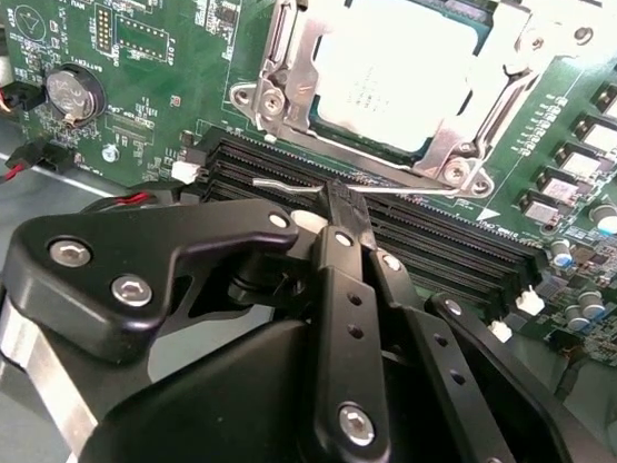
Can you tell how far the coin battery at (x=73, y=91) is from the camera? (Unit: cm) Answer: Around 16.9 centimetres.
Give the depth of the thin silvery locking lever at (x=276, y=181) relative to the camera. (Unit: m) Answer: 0.176 metres.
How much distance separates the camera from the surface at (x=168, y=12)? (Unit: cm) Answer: 14.9 centimetres.
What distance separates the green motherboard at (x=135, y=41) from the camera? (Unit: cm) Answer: It's 15.8 centimetres away.
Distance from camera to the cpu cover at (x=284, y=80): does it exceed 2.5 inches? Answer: Yes
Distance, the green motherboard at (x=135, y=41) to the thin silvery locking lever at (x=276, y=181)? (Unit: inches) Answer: Best guess: 2.8 inches.
